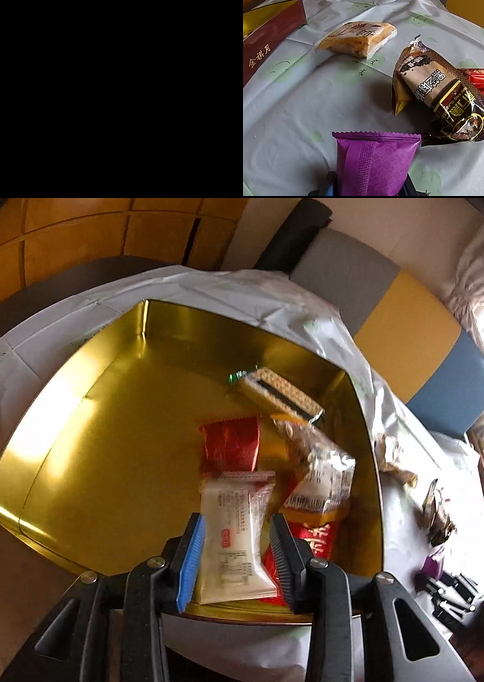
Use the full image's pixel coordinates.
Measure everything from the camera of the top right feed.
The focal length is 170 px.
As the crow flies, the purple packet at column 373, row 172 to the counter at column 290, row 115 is 4.0 inches.
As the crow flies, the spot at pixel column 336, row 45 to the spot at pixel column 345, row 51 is 0.5 inches.
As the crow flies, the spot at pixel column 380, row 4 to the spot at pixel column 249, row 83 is 10.8 inches.
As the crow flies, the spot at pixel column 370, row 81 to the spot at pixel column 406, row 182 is 4.3 inches.
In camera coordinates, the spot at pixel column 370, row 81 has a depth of 6.9 inches.
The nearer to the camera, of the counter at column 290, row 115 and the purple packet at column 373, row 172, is the purple packet.
